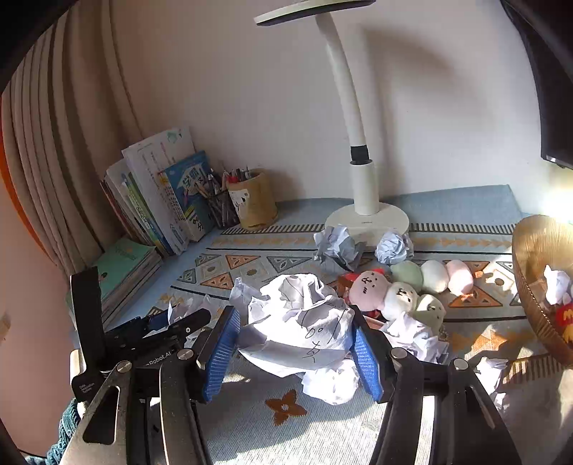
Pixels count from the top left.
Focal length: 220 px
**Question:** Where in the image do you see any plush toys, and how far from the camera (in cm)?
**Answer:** (401, 286), 21.0 cm

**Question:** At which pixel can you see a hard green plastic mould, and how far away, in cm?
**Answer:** I'd need a view that shows the hard green plastic mould, and this one doesn't.

